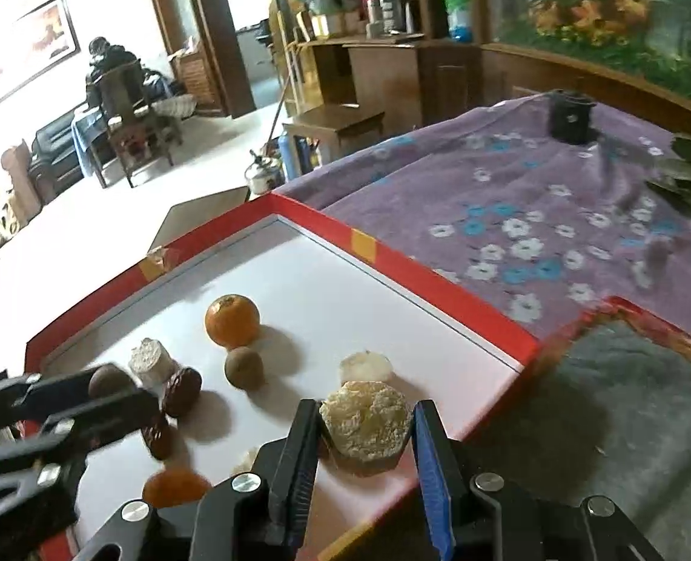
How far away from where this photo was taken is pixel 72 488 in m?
0.08

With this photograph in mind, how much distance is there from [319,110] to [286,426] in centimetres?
162.3

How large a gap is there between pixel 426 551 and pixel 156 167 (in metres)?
3.35

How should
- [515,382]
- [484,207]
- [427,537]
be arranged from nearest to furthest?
[427,537] → [515,382] → [484,207]

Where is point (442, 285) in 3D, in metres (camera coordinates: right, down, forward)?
(0.055, 0.002, 0.207)

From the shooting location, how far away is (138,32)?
3258 mm

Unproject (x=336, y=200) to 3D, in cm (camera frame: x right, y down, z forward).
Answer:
(-0.9, -7.7, 35.2)

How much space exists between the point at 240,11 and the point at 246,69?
0.94 metres

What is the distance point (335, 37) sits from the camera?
5.304ft

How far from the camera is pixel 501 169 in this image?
354 mm

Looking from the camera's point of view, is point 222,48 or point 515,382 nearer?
point 515,382

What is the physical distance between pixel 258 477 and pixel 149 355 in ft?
0.51

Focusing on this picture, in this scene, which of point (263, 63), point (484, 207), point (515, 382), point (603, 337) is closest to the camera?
point (515, 382)

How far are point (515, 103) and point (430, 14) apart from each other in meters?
1.10

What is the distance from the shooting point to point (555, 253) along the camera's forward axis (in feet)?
0.83

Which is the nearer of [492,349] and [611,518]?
[611,518]

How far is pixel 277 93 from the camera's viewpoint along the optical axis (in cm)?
364.2

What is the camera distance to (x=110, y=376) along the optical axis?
13.8 centimetres

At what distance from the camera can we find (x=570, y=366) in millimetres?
176

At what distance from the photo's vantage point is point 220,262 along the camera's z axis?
295 millimetres

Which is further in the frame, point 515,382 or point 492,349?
point 492,349

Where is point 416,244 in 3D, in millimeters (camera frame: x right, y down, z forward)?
(55, -29, 286)

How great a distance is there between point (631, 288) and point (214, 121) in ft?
13.18
